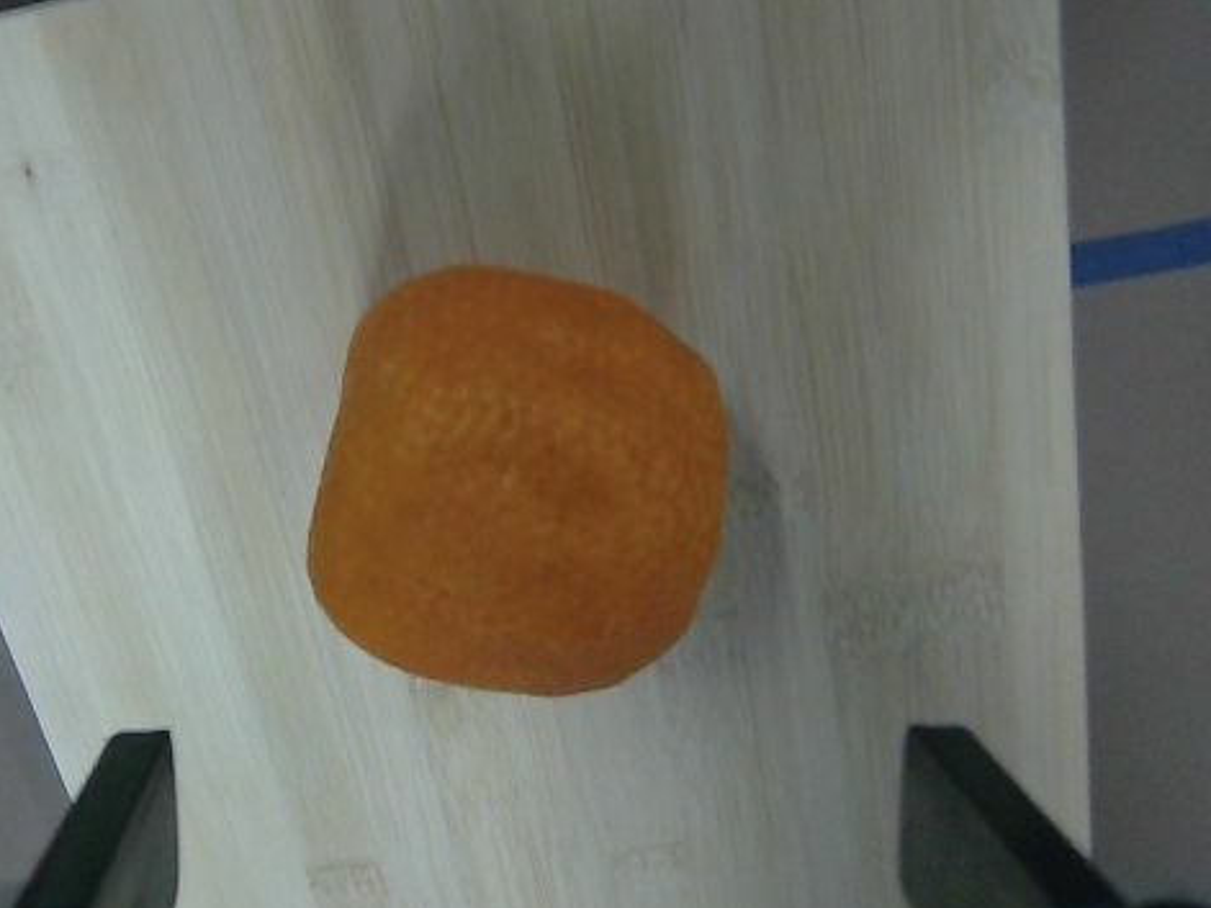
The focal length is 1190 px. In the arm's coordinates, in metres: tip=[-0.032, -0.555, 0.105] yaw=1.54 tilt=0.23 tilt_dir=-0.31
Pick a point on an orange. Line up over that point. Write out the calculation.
Orange: at (523, 495)
Spot straight below the gripper: (528, 639)
Gap right in the image ≈ -0.002 m
Gap up in the image ≈ 0.023 m
Image right, in the arm's axes = (cos(yaw), sin(yaw)) = (cos(1.54), sin(1.54)) = (0.031, 1.000)
Image up, in the arm's axes = (-sin(yaw), cos(yaw)) = (-1.000, 0.031)
Move = gap right × image right + gap up × image up = -0.002 × (0.031, 1.000) + 0.023 × (-1.000, 0.031) = (-0.023, -0.001) m
New position = tip + move = (-0.032, -0.555) + (-0.023, -0.001) = (-0.055, -0.556) m
Distance to move = √((-0.023)² + (-0.001)²) = 0.023 m
Lined up before moving (within 0.02 m)? 0.023 ≥ 0.02, so no
